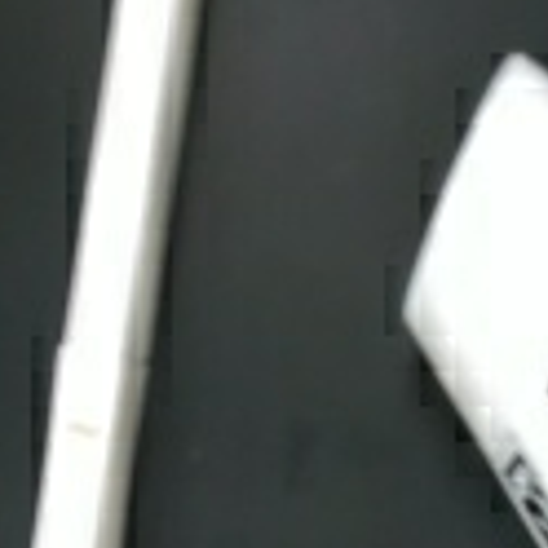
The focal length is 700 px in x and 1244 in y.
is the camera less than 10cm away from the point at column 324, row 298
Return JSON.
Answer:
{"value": false}
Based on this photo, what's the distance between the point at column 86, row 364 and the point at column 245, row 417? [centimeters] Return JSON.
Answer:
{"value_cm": 6.1}
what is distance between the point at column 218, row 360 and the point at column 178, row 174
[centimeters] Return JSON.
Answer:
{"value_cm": 4.5}
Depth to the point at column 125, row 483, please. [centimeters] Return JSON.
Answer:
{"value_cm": 26.9}
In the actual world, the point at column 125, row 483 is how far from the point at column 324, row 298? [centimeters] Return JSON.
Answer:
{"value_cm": 8.6}
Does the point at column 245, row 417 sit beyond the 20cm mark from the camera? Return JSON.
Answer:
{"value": true}
